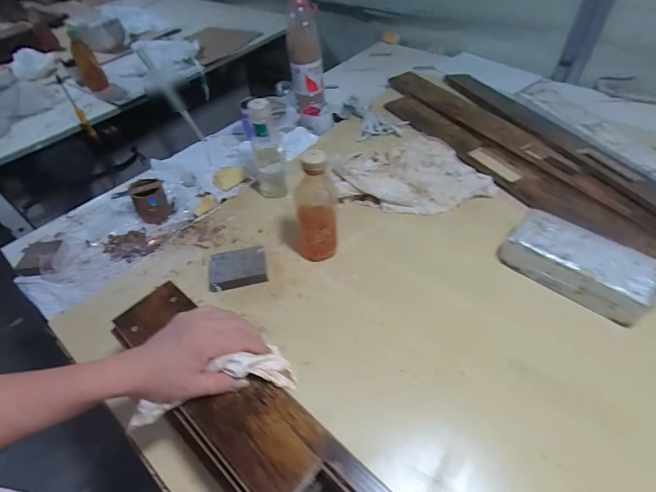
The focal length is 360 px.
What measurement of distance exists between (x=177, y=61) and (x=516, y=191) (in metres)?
1.218

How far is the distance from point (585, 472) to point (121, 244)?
0.827m

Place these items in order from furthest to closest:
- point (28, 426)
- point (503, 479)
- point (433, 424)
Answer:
point (433, 424) > point (503, 479) > point (28, 426)

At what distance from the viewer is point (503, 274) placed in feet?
1.986

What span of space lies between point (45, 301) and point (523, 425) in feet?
2.584

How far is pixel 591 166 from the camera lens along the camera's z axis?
74.3 centimetres

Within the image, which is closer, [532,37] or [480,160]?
[480,160]

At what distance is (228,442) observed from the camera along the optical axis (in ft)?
1.157

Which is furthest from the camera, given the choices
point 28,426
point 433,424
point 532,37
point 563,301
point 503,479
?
point 532,37

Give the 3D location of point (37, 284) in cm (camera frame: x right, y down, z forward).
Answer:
(-54.4, 7.2, 66.6)

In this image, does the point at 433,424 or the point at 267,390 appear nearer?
the point at 267,390

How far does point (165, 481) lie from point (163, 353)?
204 millimetres

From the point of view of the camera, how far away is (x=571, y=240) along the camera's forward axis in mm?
563

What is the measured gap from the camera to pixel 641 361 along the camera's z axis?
0.517 m

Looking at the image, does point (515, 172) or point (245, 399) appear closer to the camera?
point (245, 399)

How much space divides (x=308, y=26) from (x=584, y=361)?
2.981 feet

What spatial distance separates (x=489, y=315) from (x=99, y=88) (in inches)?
56.94

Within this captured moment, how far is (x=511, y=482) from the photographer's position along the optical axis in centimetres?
41.2

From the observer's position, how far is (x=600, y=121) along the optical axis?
2.745ft

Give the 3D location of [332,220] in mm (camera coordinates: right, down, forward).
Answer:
(8, -41, 577)

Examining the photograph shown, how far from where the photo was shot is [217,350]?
0.373 metres

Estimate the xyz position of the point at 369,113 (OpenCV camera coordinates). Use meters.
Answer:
(0.107, -0.340, 0.912)

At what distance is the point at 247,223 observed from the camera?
2.414 ft
